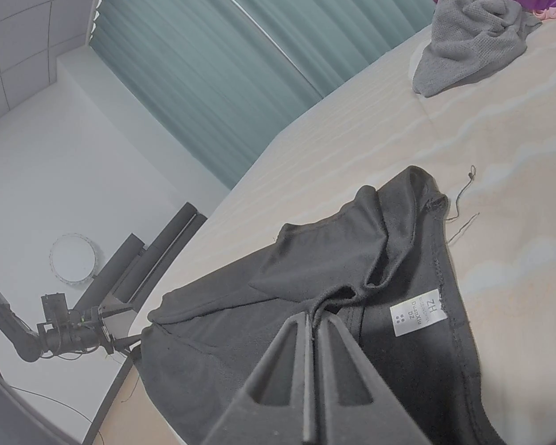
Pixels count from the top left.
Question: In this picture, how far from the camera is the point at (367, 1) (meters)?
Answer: about 0.928 metres

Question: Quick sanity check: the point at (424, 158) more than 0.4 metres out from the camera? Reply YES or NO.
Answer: NO

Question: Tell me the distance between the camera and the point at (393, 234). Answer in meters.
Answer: about 0.158 metres

